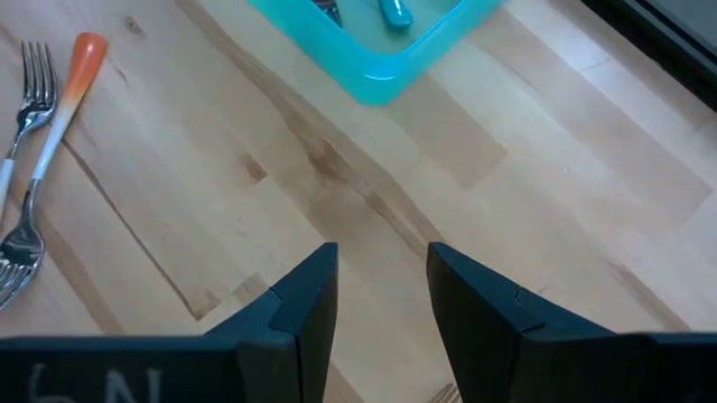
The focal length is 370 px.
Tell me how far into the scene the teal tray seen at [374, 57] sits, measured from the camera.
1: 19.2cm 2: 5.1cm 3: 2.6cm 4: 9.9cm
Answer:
1
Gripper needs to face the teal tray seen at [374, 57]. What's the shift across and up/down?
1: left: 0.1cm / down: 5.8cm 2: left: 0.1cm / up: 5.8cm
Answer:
2
